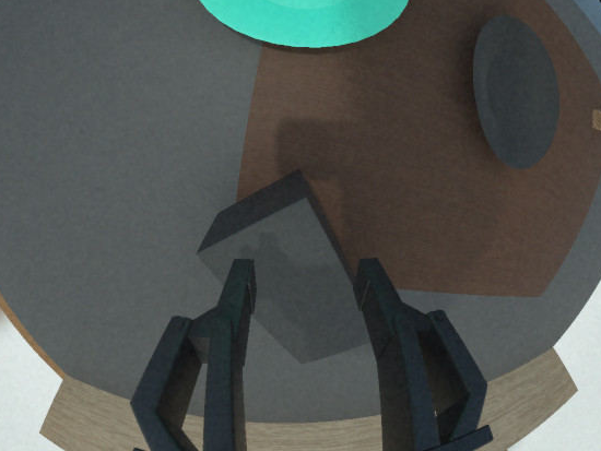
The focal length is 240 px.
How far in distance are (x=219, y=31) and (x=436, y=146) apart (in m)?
0.206

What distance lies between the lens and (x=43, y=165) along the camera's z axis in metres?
0.163

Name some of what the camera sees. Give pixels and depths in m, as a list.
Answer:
- box (291, 269): 0.163 m
- plate (507, 97): 0.161 m

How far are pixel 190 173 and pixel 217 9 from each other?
0.449ft

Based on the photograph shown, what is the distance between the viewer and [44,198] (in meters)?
0.181

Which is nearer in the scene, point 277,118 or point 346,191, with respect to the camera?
point 277,118

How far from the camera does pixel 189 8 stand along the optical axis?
0.124 m

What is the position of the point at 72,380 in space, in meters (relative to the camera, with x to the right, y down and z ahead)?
(-0.776, 0.536, 0.448)

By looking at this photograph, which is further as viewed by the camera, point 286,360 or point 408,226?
point 286,360

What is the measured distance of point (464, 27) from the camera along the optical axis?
0.444 feet

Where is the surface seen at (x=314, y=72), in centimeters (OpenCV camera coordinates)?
(1.2, -11.6, 16.0)

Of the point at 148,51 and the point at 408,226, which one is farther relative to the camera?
the point at 408,226

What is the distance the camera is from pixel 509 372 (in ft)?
1.833

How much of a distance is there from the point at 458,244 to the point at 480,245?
0.134ft

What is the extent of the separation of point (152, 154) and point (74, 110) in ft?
0.356

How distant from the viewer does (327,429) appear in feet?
1.615

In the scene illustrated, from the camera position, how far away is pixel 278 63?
0.510 feet

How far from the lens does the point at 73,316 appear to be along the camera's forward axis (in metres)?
0.284
